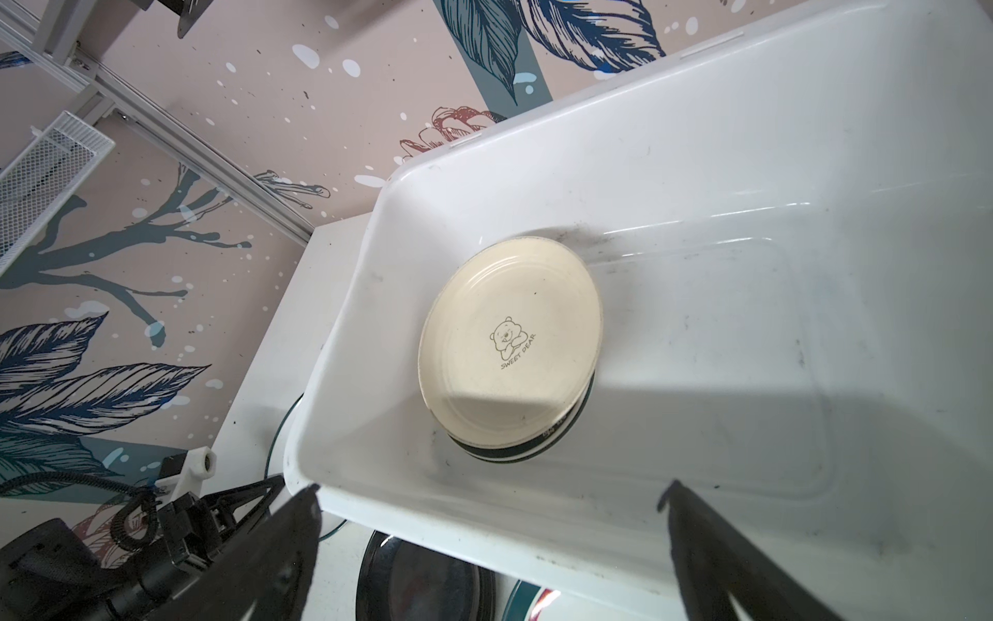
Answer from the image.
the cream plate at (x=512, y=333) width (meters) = 0.191
